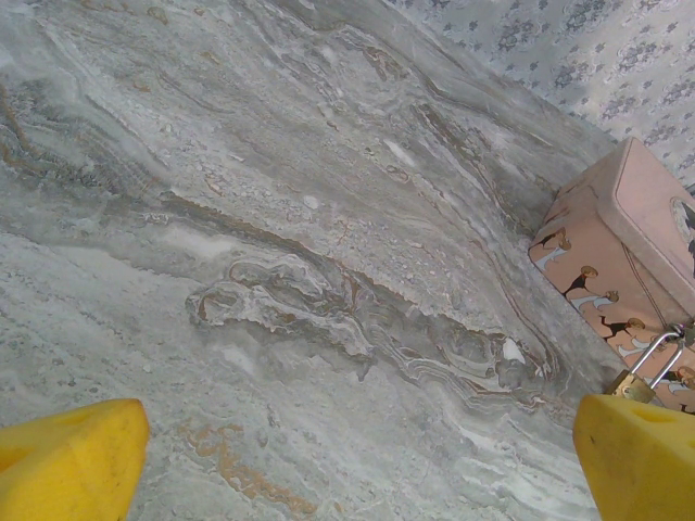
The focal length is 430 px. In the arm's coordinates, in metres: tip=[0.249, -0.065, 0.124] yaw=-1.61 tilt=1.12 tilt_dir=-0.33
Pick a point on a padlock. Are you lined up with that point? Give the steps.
Padlock: pixel (629, 382)
Where the gripper would land if lowered vertically: (218, 478)
Error right in the image ~ 0.302 m
Error up in the image ~ 0.086 m
Image right, in the arm's axes = (cos(yaw), sin(yaw)) = (cos(-1.61), sin(-1.61)) = (-0.039, -0.999)
Image up, in the arm's axes = (-sin(yaw), cos(yaw)) = (0.999, -0.039)
Move = error right * image right + error up * image up = 0.302 * (-0.039, -0.999) + 0.086 * (0.999, -0.039) = (0.074, -0.305) m
Target = tip + move = (0.249, -0.065) + (0.074, -0.305) = (0.323, -0.370) m
Distance to move = sqrt(0.074**2 + (-0.305)**2) = 0.314 m
Lined up (within 0.02 m)? 0.314 >= 0.02, so no
